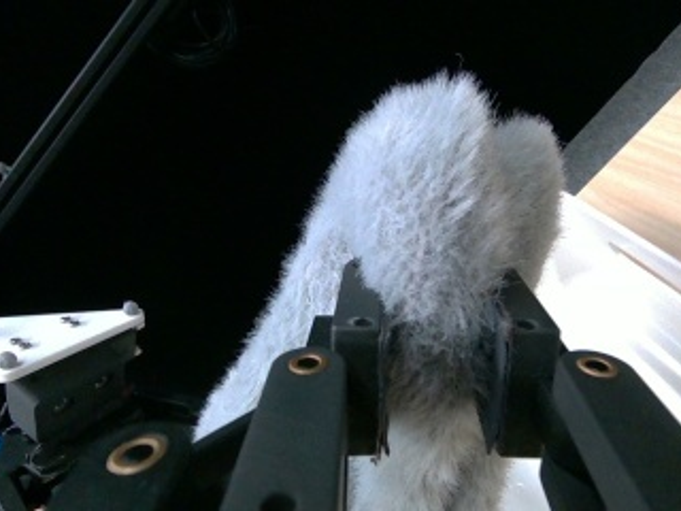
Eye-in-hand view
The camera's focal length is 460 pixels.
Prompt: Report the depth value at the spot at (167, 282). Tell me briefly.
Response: Estimated at 96.4 cm.

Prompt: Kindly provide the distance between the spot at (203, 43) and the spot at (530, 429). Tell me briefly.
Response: Best guess: 83.1 cm.

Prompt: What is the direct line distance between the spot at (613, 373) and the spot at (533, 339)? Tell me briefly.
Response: Looks like 1.2 cm.

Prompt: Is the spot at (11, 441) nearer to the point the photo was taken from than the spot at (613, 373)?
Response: no

